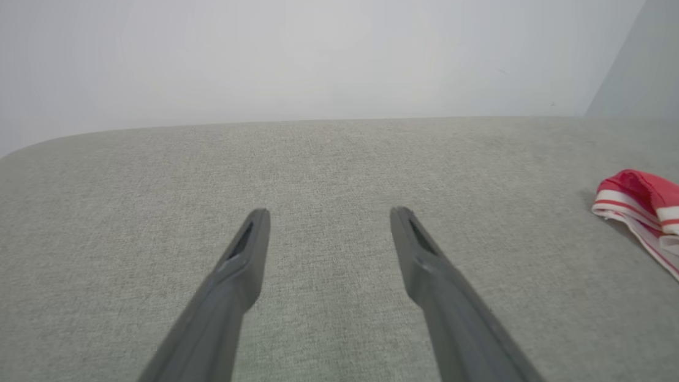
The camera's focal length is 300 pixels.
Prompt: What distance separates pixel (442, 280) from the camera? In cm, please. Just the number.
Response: 7.5

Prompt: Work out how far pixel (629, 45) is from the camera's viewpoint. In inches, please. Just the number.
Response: 23.7

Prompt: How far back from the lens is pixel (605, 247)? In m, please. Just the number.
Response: 0.217

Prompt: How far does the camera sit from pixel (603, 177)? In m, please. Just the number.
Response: 0.286

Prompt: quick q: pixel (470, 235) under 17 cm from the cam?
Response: No.

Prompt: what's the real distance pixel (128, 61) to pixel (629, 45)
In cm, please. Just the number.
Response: 94.4

